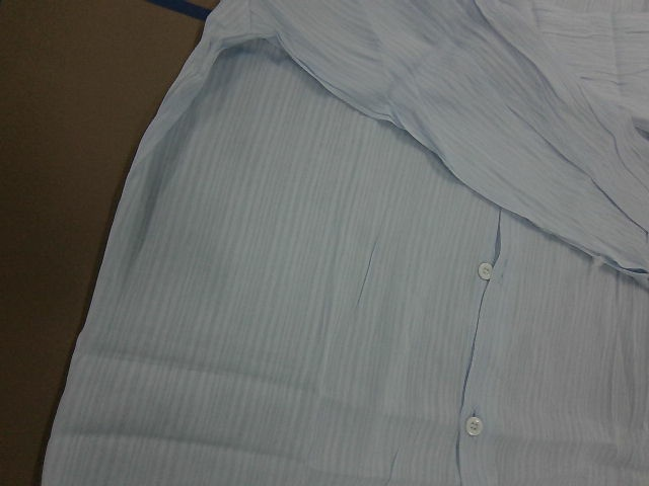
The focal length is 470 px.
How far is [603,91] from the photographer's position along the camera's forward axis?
405 mm

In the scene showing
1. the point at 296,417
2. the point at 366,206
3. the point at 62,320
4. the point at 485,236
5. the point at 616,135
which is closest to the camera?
the point at 62,320

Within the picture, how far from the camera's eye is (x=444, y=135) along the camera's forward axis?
0.353 metres

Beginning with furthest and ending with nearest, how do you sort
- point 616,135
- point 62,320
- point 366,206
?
point 616,135 > point 366,206 > point 62,320

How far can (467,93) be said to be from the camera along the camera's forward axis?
362 mm

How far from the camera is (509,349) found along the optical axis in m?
0.342

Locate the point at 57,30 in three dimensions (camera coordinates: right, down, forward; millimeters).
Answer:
(-168, -136, 295)

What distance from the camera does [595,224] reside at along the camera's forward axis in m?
0.379

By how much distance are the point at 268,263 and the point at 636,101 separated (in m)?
0.359

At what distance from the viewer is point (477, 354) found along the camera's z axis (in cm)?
33.5

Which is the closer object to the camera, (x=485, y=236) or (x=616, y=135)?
(x=485, y=236)

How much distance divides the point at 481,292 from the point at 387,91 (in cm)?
16.2

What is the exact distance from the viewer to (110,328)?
274 millimetres

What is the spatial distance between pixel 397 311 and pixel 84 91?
246mm

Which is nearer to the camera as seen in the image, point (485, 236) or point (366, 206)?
point (366, 206)

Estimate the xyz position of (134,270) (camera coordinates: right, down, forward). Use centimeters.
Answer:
(-11.4, 1.5, 28.3)

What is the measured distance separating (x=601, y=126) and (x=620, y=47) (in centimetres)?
9.4

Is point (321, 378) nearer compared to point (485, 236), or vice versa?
point (321, 378)

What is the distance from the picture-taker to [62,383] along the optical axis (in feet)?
0.868

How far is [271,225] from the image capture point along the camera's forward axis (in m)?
0.310

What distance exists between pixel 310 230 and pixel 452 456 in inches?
7.09

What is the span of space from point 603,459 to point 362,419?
19.4cm

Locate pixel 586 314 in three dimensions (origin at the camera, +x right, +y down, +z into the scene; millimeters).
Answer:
(203, 53, 366)
